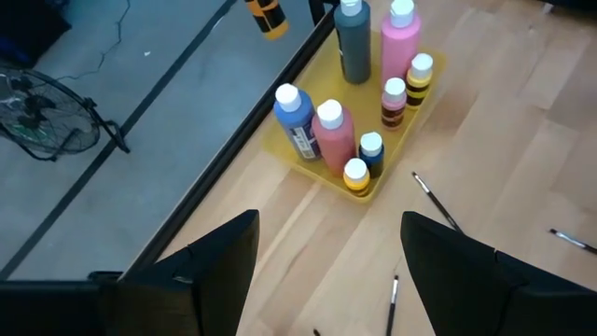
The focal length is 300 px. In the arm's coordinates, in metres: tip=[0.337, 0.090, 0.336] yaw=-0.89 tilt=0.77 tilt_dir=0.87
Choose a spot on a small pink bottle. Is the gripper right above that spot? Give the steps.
Small pink bottle: pixel (332, 120)
Going straight down, the gripper lands at: (354, 280)
Gap right in the image ≈ -0.009 m
Gap up in the image ≈ 0.158 m
Image right, in the arm's axes = (cos(yaw), sin(yaw)) = (cos(-0.89), sin(-0.89)) = (0.629, -0.777)
Image up, in the arm's axes = (-sin(yaw), cos(yaw)) = (0.777, 0.629)
Move = gap right * image right + gap up * image up = -0.009 * (0.629, -0.777) + 0.158 * (0.777, 0.629) = (0.117, 0.106) m
New position = tip + move = (0.337, 0.090) + (0.117, 0.106) = (0.454, 0.196) m
Distance to move = sqrt(0.117^2 + 0.106^2) = 0.158 m
Lined up (within 0.02 m)? 0.158 >= 0.02, so no
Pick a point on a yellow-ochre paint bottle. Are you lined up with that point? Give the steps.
Yellow-ochre paint bottle: pixel (420, 74)
Going straight down, the gripper lands at: (354, 280)
Gap right in the image ≈ 0.111 m
Gap up in the image ≈ 0.259 m
Image right, in the arm's axes = (cos(yaw), sin(yaw)) = (cos(-0.89), sin(-0.89)) = (0.629, -0.777)
Image up, in the arm's axes = (-sin(yaw), cos(yaw)) = (0.777, 0.629)
Move = gap right * image right + gap up * image up = 0.111 * (0.629, -0.777) + 0.259 * (0.777, 0.629) = (0.271, 0.077) m
New position = tip + move = (0.337, 0.090) + (0.271, 0.077) = (0.608, 0.167) m
Distance to move = sqrt(0.271^2 + 0.077^2) = 0.282 m
Lined up (within 0.02 m)? 0.282 >= 0.02, so no
